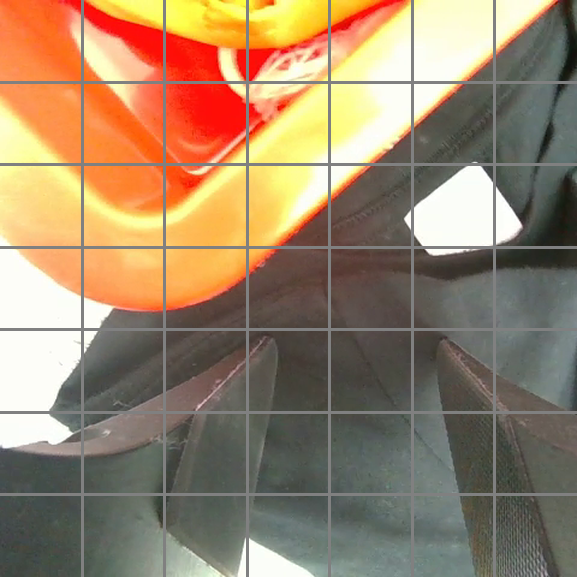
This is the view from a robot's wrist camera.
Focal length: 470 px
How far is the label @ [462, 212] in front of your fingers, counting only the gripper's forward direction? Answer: Looking down the gripper's axis, the fingertips are behind the label @ [462, 212] by 3.6 centimeters.
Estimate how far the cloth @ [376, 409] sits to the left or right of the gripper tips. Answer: The sideways correction needed to align the end effector with the cloth @ [376, 409] is 0.8 centimeters right.
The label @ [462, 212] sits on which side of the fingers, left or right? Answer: To center on the label @ [462, 212], the arm must translate right.
